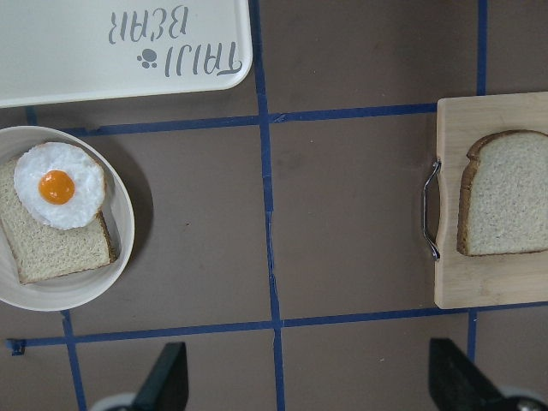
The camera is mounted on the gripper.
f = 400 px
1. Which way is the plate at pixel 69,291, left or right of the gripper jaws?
Left.
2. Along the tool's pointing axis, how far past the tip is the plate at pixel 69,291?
273 mm.
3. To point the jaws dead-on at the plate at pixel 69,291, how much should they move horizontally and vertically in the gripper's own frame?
Left 240 mm / down 68 mm.
